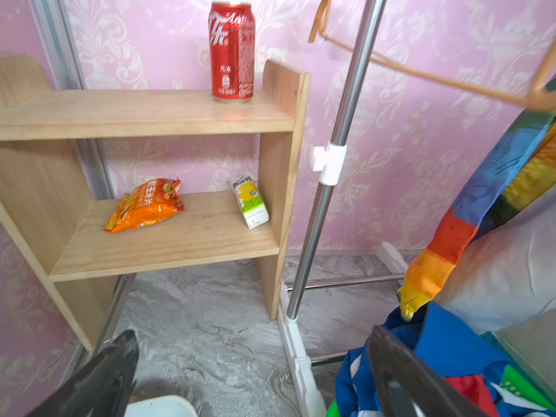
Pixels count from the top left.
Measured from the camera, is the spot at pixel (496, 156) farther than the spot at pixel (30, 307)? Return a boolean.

False

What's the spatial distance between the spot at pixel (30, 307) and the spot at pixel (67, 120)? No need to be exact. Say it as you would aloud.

Thirty-two centimetres.

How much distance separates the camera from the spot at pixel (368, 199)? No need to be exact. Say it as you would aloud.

Seventy-one centimetres.

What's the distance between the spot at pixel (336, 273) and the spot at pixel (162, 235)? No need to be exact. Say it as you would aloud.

Forty-nine centimetres.

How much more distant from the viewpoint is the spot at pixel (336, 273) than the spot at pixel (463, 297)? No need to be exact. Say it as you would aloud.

Thirty-three centimetres.

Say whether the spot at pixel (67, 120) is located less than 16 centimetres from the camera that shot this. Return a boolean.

False

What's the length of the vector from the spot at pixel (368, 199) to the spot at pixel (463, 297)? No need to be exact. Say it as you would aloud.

Thirty-seven centimetres.

